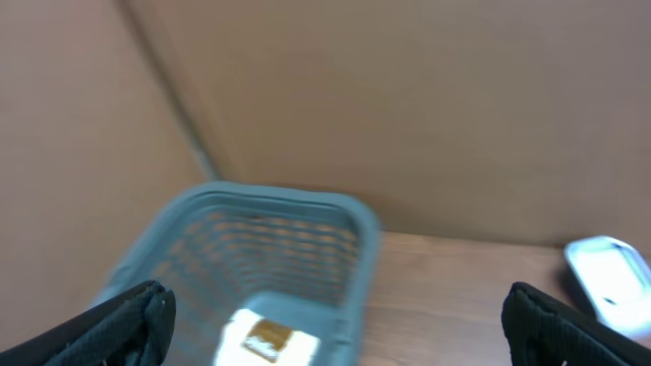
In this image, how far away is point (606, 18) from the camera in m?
0.360

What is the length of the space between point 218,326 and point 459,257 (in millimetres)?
455

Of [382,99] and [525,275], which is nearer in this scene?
[382,99]

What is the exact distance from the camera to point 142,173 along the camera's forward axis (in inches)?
25.21

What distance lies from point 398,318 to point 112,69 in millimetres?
659

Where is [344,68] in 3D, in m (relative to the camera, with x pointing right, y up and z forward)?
(0.027, 0.176, 0.503)

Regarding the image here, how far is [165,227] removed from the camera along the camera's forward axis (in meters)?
0.448

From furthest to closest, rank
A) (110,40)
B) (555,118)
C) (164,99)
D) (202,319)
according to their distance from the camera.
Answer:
1. (164,99)
2. (110,40)
3. (202,319)
4. (555,118)

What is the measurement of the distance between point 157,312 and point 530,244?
70.0 centimetres

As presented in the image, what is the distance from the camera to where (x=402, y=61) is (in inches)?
18.38

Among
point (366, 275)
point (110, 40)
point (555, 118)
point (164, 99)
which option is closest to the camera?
point (366, 275)

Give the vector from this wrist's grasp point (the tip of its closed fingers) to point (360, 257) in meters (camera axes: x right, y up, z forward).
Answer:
(0.036, -0.043, 0.249)

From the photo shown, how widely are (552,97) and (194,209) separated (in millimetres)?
515

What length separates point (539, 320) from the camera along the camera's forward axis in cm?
7.5

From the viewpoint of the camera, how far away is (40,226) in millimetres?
479

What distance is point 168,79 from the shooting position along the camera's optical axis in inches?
25.39

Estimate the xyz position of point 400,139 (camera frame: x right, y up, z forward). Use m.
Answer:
(0.125, 0.076, 0.563)

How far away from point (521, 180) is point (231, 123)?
54.3cm

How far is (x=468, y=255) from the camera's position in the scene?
0.635m

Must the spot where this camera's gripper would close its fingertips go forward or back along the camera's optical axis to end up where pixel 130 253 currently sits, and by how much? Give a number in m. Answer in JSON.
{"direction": "forward", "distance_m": 0.321}

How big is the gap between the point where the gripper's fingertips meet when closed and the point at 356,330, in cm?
22.7

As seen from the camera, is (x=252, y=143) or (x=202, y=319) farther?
(x=252, y=143)

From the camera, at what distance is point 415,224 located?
0.700 m

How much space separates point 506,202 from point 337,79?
36.5 cm

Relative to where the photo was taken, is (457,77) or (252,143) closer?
(457,77)

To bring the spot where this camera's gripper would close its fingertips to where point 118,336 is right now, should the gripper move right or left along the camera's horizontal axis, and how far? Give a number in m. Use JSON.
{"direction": "left", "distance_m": 0.044}

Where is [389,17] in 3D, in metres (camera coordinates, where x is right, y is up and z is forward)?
(0.082, 0.219, 0.433)
